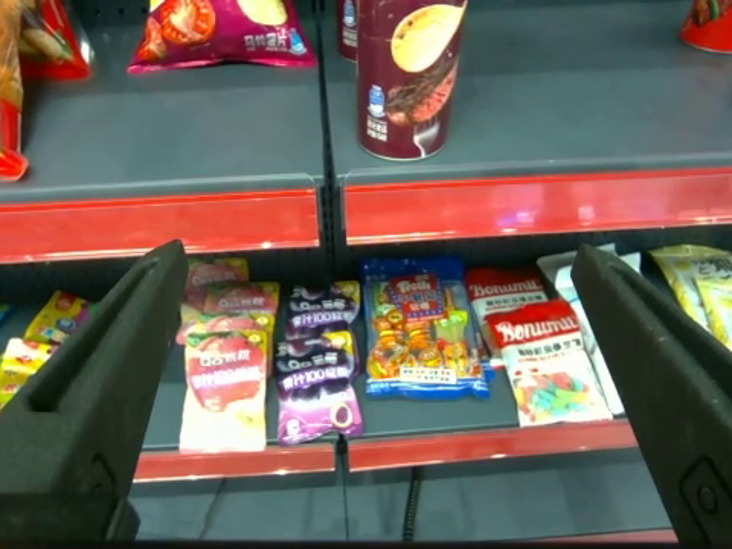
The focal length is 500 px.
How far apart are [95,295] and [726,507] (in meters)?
0.909

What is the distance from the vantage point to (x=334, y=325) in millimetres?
727

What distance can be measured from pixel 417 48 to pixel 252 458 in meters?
0.531

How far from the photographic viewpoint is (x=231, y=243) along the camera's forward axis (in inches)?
13.47

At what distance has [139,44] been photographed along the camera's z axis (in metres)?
0.495

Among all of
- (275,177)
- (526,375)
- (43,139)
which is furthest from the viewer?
(526,375)

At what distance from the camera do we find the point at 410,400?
0.671 metres

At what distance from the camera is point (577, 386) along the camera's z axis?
0.679 metres

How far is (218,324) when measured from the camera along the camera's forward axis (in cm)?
70.8

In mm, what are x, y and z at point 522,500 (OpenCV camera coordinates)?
(219, 318, 704)

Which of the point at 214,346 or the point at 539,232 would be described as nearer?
the point at 539,232

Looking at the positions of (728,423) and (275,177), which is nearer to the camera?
(728,423)

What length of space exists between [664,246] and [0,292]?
1133mm

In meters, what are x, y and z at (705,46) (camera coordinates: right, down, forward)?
(0.320, -0.215, 0.488)

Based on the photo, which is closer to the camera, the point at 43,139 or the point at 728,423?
the point at 728,423

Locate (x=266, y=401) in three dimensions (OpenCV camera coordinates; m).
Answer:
(-0.133, 0.171, 0.665)

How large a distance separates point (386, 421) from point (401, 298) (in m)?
0.184

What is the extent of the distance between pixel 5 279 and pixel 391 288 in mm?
652

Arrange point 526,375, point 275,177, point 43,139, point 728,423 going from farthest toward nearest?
point 526,375 → point 43,139 → point 275,177 → point 728,423

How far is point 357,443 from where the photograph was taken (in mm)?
643

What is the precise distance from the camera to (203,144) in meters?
0.369

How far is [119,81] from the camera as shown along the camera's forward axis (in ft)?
1.468

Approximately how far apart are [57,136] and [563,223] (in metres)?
0.385
